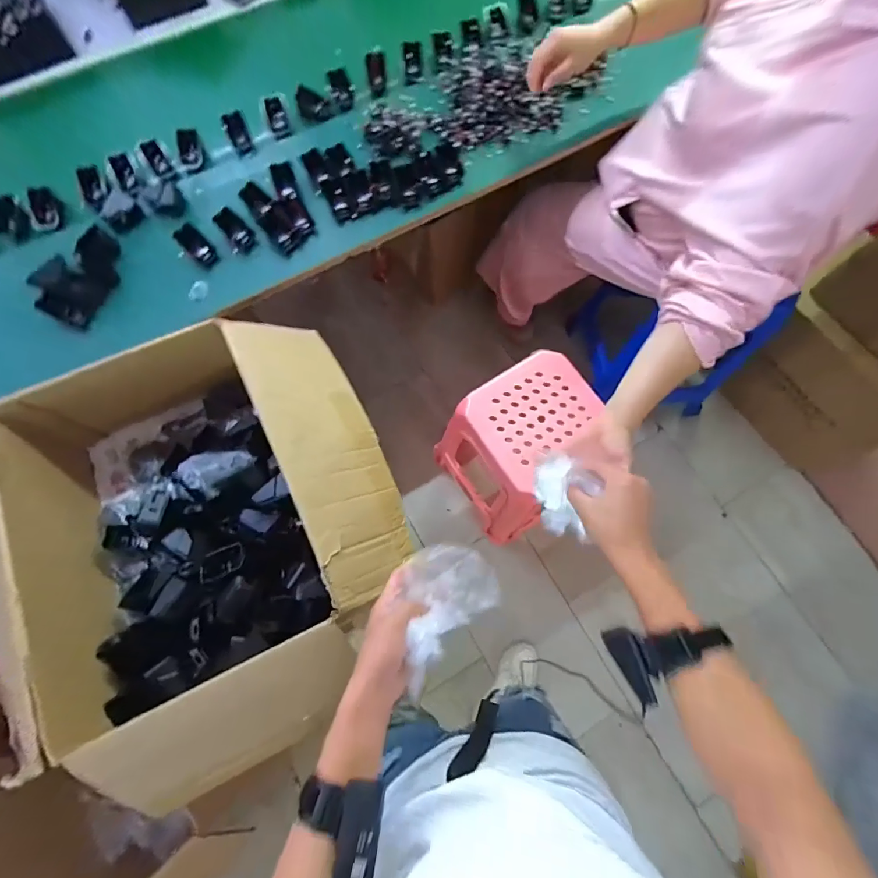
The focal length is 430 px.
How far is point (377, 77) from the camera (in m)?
0.891
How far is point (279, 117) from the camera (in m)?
0.845
